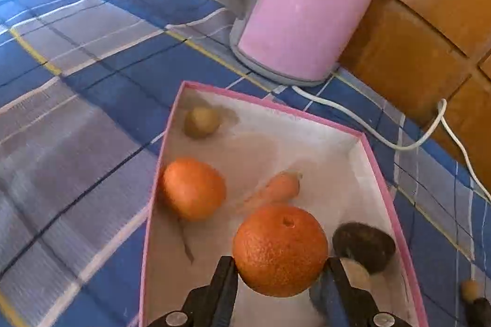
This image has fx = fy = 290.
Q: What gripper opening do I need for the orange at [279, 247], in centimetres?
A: 3.8 centimetres.
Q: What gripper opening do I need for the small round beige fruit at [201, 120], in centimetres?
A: 2.9 centimetres.
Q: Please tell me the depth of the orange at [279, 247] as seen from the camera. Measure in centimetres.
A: 10.4 centimetres.
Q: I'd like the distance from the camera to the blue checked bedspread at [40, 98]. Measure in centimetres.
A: 17.8 centimetres.
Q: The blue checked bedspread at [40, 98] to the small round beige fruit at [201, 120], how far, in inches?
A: 6.1 inches.
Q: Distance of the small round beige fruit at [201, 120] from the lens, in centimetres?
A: 21.0 centimetres.
